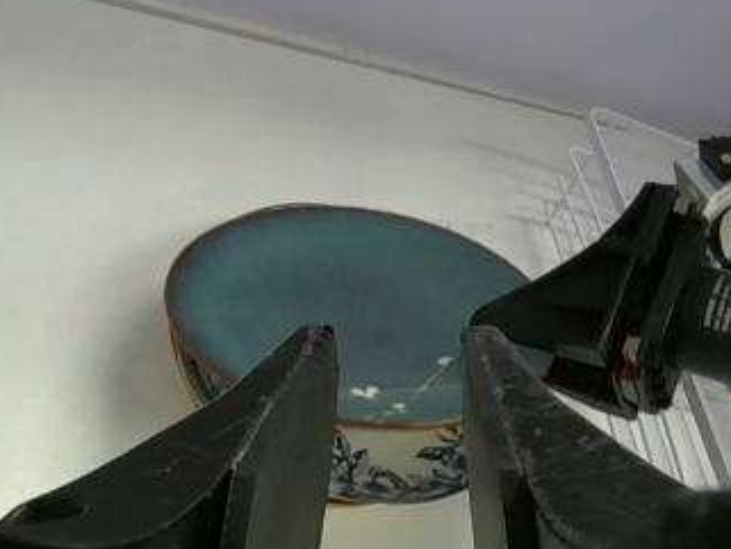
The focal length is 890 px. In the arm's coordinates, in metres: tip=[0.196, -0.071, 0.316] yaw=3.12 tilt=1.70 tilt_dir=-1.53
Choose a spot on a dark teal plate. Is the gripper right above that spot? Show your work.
Dark teal plate: at (322, 285)
Spot straight below the gripper: below the picture
Offset right in the picture ≈ 0.072 m
Offset up in the picture ≈ 0.279 m
Picture right, in the arm's axes = (cos(yaw), sin(yaw)) = (cos(3.12), sin(3.12)) = (-1.000, 0.022)
Picture up, in the arm's axes = (-sin(yaw), cos(yaw)) = (-0.022, -1.000)
Move = offset right · picture right + offset up · picture up = 0.072 · (-1.000, 0.022) + 0.279 · (-0.022, -1.000) = (-0.078, -0.277) m
Goal = tip + move = (0.196, -0.071) + (-0.078, -0.277) = (0.118, -0.348) m
Length of the move = √((-0.078)² + (-0.277)²) = 0.288 m
Lined up (within 0.02 m)? 0.288 ≥ 0.02, so no
